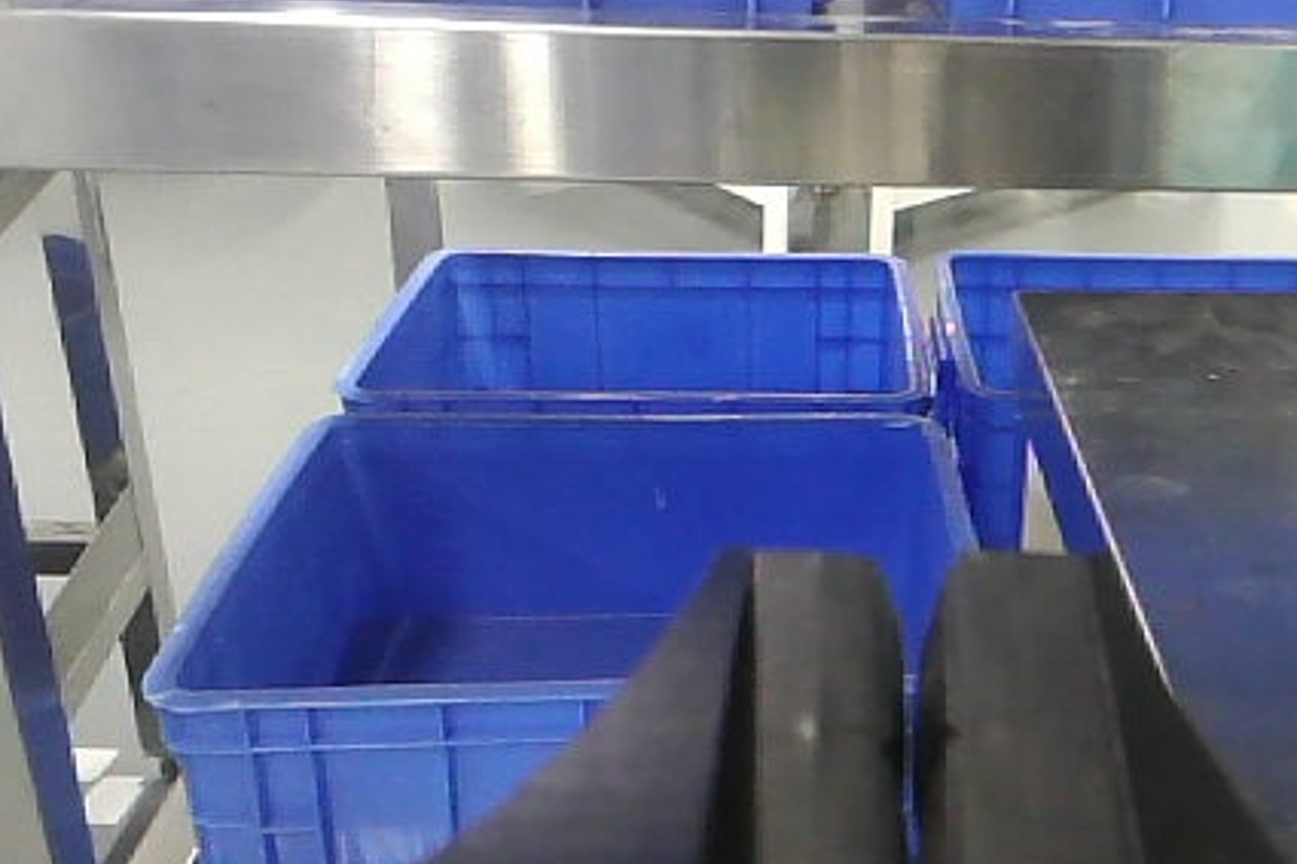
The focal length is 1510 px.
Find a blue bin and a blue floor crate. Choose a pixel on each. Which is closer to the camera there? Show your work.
Blue bin: pixel (492, 331), depth: about 135.9 cm
Blue floor crate: pixel (440, 590), depth: about 106.3 cm
Depths: 106.3 < 135.9
Closer to the camera: blue floor crate
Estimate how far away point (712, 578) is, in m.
0.115
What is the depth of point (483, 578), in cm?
106.6
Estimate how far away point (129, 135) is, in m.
0.556
